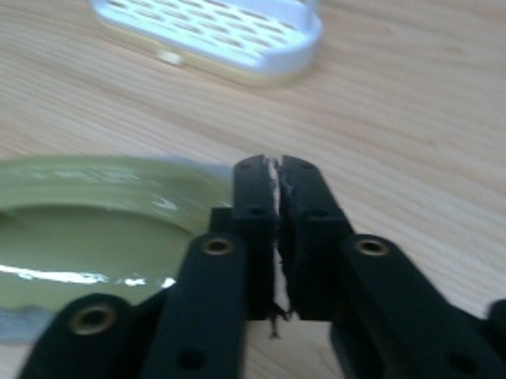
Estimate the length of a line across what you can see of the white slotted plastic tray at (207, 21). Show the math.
Actual span ≈ 14.5 cm
Opposite edges: (105, 25), (320, 25)
Apparent span = 320 - 105 = 215 px
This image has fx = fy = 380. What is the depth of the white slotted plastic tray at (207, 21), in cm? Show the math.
Depth = focal length * actual span / apparent span = 380 * 14.5 / 215 = 25.6 cm
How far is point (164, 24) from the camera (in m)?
0.251
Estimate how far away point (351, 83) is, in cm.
23.7
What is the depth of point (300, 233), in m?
0.079
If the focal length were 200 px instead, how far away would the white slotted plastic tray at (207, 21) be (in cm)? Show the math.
Depth = focal length * actual span / apparent span = 200 * 14.5 / 215 = 13.5 cm
